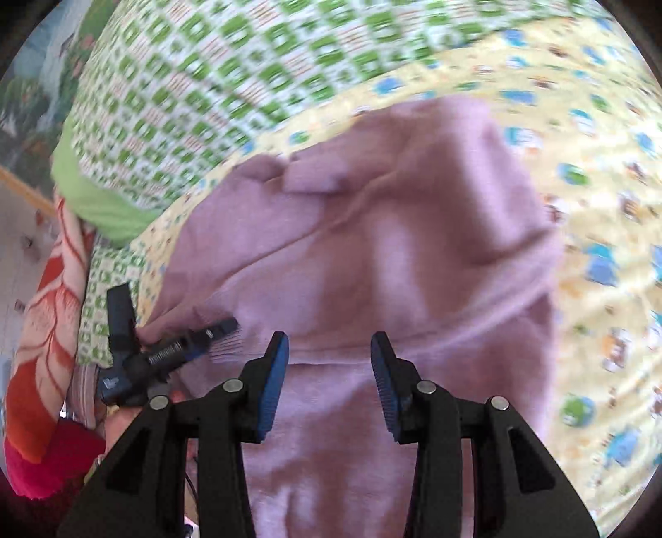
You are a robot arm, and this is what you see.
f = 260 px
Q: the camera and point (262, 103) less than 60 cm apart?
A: yes
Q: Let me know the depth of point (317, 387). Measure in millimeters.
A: 206
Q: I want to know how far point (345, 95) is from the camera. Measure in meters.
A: 0.289
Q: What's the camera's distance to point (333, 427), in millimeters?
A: 183
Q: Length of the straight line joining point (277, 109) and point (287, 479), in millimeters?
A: 467
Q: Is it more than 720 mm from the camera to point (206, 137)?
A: no
